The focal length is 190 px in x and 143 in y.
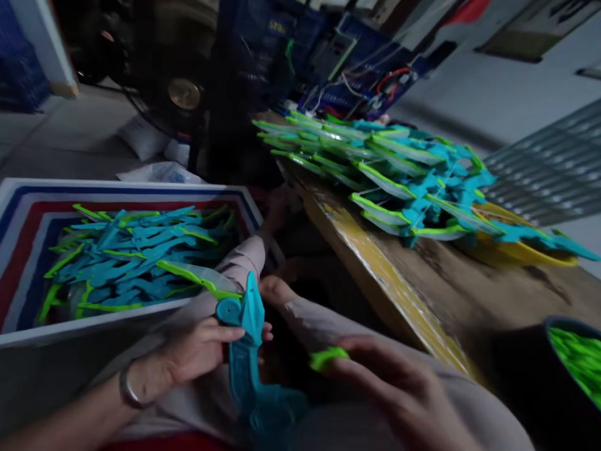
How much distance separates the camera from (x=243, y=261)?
1.725 ft

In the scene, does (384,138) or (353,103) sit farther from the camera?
(353,103)

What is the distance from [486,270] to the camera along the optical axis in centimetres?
76.8

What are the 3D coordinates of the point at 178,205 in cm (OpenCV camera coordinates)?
(-56.2, -12.5, 79.3)

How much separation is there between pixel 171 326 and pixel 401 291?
0.461 m

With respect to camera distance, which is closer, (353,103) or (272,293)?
(272,293)

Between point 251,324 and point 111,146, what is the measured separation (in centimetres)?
190.0

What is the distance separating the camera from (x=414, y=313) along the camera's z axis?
0.440 metres

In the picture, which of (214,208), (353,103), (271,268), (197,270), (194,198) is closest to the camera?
(197,270)

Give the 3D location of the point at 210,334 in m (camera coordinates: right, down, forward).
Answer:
(-0.113, 0.183, 0.226)

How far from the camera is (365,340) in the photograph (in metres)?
0.226

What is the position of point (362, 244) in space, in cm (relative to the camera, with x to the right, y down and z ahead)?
(13.9, 6.1, 52.4)

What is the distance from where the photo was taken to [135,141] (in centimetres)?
116.9

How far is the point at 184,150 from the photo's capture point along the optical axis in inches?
43.79

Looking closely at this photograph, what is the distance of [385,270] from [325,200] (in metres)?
0.278

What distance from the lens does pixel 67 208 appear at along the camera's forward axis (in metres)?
0.562

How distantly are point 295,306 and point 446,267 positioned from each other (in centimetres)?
44.2

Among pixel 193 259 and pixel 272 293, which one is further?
pixel 193 259

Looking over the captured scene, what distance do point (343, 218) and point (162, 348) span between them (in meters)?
0.517

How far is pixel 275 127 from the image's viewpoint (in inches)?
29.35

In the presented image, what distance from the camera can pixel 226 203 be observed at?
0.996 m

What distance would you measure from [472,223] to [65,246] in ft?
4.458

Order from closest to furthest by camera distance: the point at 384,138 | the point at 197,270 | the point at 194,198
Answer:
the point at 197,270, the point at 384,138, the point at 194,198
